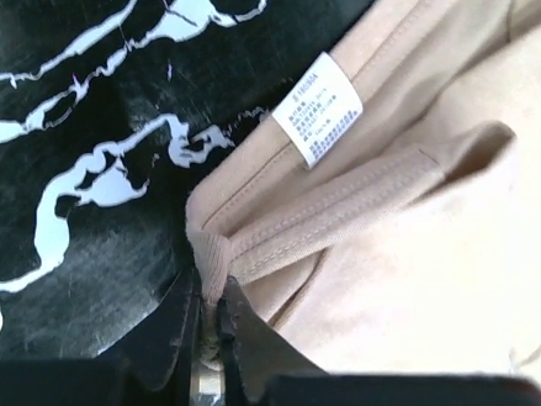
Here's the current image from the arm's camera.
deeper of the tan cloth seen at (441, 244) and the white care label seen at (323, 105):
the tan cloth
